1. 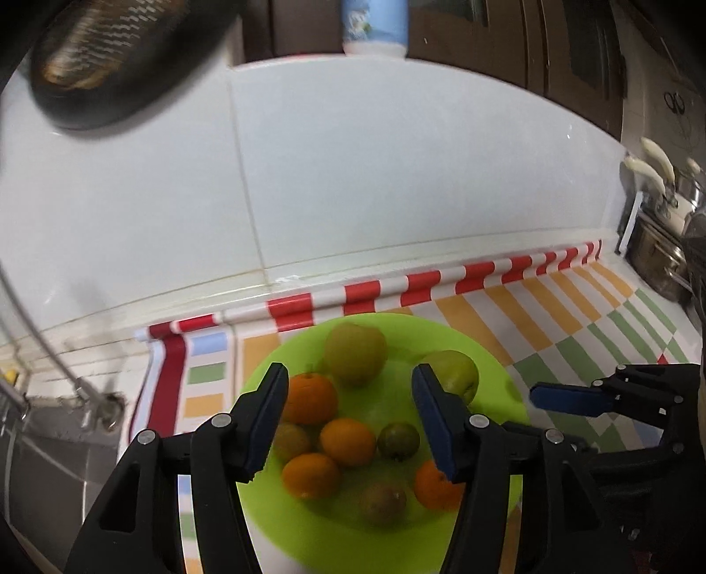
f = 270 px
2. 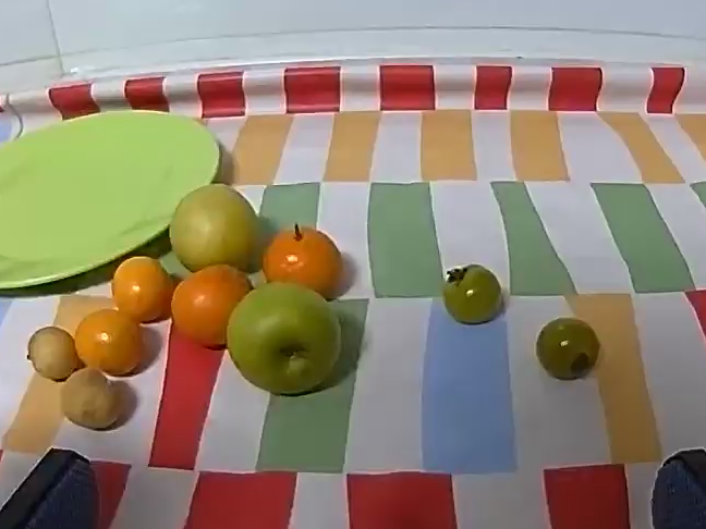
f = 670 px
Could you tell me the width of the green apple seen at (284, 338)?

5.0 centimeters

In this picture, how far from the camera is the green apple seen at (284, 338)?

27.7 centimeters

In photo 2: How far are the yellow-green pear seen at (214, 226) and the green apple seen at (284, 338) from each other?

9.4 centimeters

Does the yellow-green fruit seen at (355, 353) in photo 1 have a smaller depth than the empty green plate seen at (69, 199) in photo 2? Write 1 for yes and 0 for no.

1

